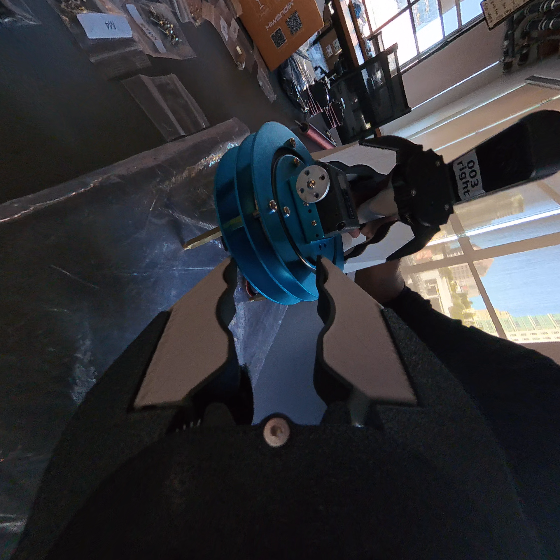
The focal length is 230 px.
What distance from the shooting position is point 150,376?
6.7 centimetres

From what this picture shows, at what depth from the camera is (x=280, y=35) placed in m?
0.31

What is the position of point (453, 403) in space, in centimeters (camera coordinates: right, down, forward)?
(4.5, 3.2, 6.1)

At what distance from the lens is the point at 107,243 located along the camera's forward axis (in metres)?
0.12

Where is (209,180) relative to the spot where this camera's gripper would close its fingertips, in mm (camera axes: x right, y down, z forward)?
(-59, -68, 42)

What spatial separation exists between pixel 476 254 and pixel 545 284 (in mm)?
552

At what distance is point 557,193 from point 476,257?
35.33 inches

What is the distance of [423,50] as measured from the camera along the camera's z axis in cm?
448.8

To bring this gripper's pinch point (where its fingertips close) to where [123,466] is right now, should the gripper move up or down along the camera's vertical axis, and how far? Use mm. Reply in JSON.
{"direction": "down", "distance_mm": 51}

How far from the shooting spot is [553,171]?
158mm

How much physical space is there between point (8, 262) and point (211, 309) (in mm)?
83

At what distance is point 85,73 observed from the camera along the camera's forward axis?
5.19 inches

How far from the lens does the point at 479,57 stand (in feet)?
14.09

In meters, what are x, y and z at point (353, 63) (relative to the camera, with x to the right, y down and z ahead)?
(0.556, -1.642, 1.782)

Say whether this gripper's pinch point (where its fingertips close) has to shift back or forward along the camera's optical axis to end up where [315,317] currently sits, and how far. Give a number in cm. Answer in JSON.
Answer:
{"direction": "forward", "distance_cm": 15.0}

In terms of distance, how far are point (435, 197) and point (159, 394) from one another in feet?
0.89

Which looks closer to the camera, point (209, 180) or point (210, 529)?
point (210, 529)

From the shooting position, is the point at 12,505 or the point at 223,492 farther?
the point at 12,505

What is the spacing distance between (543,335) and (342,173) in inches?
90.40

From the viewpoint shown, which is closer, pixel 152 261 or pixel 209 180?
pixel 152 261

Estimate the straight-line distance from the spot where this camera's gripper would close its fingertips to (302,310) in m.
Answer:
0.14

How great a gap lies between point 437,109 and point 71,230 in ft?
22.43

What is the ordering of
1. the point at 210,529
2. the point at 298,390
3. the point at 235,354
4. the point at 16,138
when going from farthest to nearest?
the point at 298,390
the point at 16,138
the point at 235,354
the point at 210,529

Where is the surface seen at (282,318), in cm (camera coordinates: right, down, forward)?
(0.2, 4.0, 24.0)

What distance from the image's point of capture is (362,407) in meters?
0.06

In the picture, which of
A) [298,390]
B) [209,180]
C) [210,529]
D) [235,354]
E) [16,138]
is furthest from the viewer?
[298,390]

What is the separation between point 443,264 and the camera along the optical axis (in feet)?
7.74
